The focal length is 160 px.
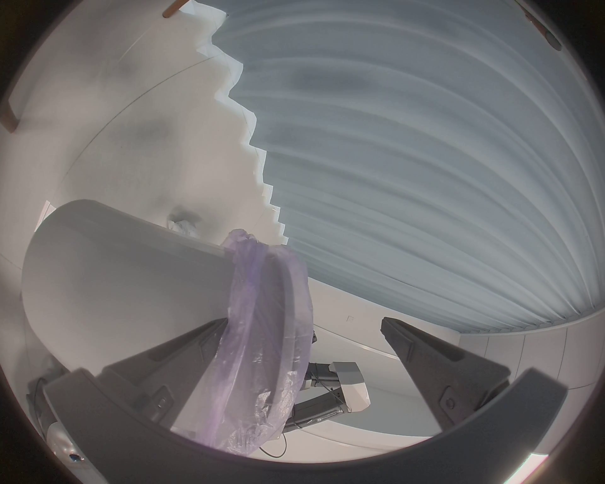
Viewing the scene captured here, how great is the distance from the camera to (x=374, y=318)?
206.5 cm

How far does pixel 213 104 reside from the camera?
15.32 inches

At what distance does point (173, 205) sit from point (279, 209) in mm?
695

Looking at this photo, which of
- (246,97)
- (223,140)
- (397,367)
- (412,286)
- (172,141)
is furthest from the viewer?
(397,367)

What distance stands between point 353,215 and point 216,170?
62.7 centimetres

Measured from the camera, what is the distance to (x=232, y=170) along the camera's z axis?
0.61 m

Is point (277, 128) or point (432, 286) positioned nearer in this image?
point (277, 128)

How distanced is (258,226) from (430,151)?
2.970 ft

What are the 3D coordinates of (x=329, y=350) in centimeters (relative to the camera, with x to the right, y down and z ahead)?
(39.4, 151.7, 203.1)

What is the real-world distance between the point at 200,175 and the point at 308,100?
417 millimetres

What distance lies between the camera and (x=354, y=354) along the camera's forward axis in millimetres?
1961

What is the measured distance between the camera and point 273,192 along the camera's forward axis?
2.949 feet

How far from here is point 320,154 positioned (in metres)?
0.52

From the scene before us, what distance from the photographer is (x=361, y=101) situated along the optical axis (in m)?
0.29

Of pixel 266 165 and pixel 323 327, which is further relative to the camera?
pixel 323 327

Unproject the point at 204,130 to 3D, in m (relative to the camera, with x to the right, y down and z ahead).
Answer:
(-0.315, -0.361, 0.413)

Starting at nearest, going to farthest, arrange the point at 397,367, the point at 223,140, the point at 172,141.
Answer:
1. the point at 172,141
2. the point at 223,140
3. the point at 397,367

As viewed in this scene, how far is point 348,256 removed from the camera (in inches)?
46.26

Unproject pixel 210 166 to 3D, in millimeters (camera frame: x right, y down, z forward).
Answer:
(-327, -274, 506)

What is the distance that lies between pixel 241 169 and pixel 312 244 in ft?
2.62

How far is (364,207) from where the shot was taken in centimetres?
66.2

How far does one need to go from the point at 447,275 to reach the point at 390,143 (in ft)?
2.81

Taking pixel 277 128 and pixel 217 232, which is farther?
pixel 217 232
